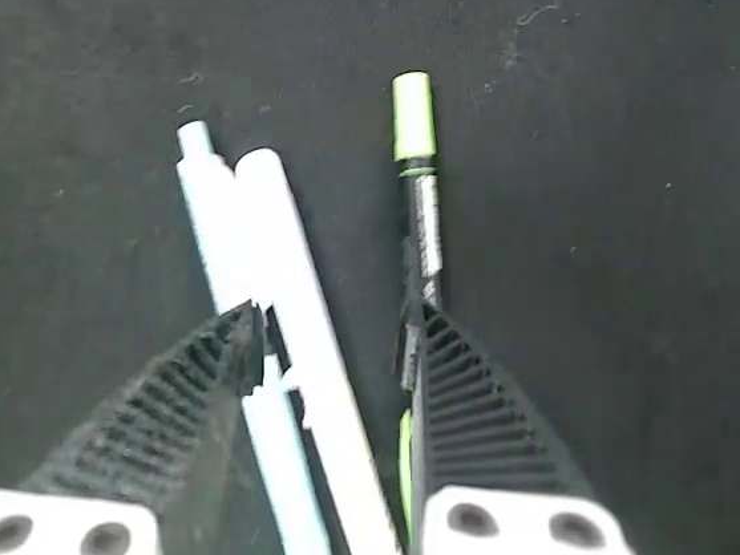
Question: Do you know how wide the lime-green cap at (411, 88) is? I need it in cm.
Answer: Around 1.1 centimeters, I'd say.

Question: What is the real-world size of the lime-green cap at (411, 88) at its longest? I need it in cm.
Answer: close to 2.6 centimeters

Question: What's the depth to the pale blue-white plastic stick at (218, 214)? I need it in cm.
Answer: 17.9 centimeters or so.

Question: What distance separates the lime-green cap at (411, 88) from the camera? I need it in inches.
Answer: Close to 7.2 inches.

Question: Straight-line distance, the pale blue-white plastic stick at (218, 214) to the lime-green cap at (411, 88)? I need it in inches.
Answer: About 2.8 inches apart.

